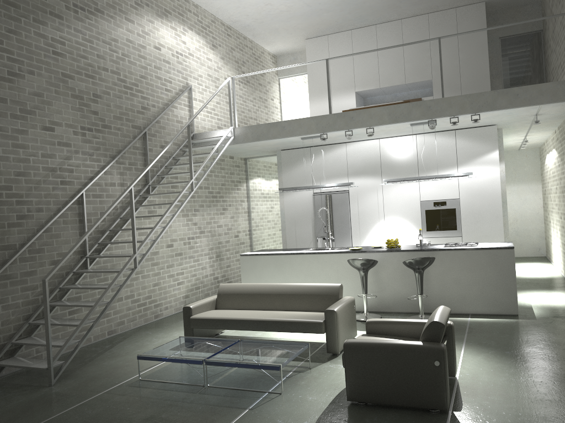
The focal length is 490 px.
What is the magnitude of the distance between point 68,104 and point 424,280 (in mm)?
5721

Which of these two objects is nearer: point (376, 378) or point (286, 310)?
point (376, 378)

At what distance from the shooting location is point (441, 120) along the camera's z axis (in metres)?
7.98

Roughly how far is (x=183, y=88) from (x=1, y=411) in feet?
21.0

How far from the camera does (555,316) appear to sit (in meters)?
6.72

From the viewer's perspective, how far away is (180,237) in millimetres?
8930

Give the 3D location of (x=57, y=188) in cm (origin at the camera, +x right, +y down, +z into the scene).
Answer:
(-297, -30, 647)

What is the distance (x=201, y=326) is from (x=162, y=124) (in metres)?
4.02

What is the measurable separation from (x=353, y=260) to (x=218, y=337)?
2226mm

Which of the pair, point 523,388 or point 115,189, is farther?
point 115,189

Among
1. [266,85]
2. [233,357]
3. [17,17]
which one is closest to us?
[233,357]

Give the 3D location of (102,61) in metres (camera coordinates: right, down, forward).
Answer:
(-2.71, -2.26, 7.37)

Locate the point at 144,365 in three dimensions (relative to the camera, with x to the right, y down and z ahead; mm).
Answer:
(-1601, 1787, 5669)

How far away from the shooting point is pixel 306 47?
1233cm

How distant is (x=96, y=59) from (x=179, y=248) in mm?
3472

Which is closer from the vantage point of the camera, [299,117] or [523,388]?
[523,388]

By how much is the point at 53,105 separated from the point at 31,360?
3.25m

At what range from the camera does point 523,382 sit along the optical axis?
442cm

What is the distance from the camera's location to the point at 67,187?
261 inches

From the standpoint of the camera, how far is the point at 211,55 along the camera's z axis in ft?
33.8

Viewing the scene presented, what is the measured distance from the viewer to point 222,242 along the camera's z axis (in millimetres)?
10286

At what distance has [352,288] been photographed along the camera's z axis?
7853 millimetres

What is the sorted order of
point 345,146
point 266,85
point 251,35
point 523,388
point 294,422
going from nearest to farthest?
point 294,422 → point 523,388 → point 345,146 → point 251,35 → point 266,85
